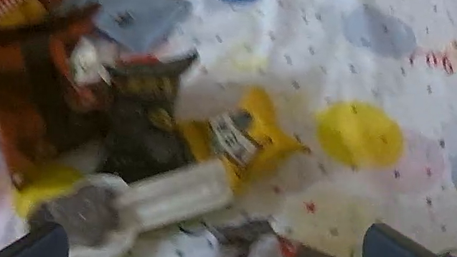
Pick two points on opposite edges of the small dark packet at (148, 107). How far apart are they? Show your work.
Physical size ≈ 6.2 cm
Edges: (144, 178), (151, 61)
Apparent size = √((151 - 144)² + (178 - 61)²) = 117 px
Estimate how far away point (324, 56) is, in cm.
26.9
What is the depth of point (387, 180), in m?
0.215
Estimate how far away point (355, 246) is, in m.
0.198
